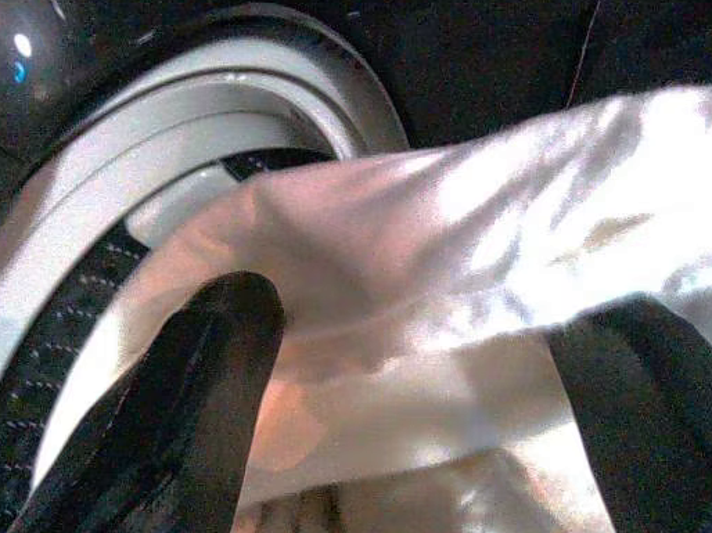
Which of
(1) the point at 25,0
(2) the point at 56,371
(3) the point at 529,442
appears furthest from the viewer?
(2) the point at 56,371

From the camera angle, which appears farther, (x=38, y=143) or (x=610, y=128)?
(x=38, y=143)

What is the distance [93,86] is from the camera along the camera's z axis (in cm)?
38.1

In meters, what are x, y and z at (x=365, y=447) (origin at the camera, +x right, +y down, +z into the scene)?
(0.002, 0.035, 0.110)

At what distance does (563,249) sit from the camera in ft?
0.249

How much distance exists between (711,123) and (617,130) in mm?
13

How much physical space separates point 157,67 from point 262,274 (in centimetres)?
34.9

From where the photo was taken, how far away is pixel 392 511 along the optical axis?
0.380ft

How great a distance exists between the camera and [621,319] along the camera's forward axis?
73mm

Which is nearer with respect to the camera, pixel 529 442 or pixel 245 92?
pixel 529 442

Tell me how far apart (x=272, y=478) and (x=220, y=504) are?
0.034 m

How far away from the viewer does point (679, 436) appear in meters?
0.064

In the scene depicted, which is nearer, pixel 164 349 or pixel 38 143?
pixel 164 349

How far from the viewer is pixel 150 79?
408 mm

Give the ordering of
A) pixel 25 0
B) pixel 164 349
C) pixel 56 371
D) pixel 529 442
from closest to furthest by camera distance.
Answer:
1. pixel 164 349
2. pixel 529 442
3. pixel 25 0
4. pixel 56 371

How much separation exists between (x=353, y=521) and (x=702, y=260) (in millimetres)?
83

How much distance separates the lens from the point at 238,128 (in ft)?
1.509

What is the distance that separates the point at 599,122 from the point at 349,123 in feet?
1.080

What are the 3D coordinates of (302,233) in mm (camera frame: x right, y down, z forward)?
(-9, -6, 100)

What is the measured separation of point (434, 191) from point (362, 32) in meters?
0.244

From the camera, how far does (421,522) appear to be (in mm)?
114

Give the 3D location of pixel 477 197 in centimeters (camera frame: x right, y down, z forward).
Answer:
(1.8, -1.0, 8.2)

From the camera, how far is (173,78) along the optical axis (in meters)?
0.412
